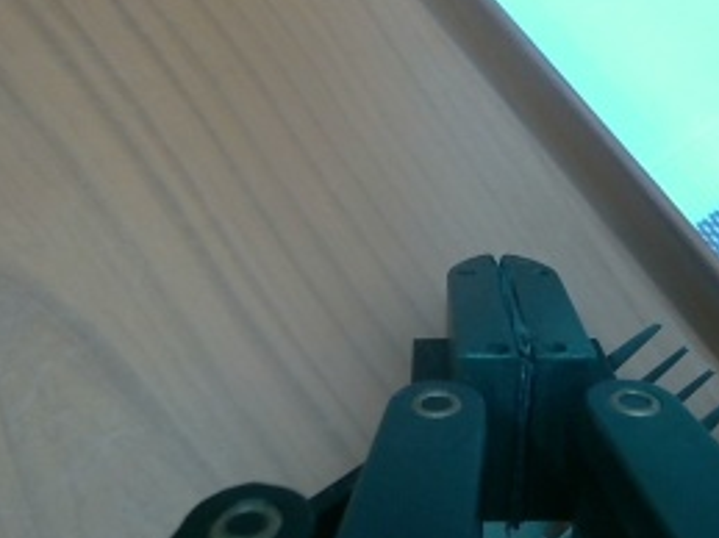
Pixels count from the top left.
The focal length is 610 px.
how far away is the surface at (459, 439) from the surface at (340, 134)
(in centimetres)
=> approximately 8.8 centimetres
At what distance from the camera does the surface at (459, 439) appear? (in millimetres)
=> approximately 64 millimetres
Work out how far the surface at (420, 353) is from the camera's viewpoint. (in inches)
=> approximately 3.5 inches
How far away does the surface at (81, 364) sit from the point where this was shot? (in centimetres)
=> approximately 12.3 centimetres
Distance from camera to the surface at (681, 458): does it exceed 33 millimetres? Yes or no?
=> yes
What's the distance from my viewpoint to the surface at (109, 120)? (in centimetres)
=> approximately 14.1 centimetres
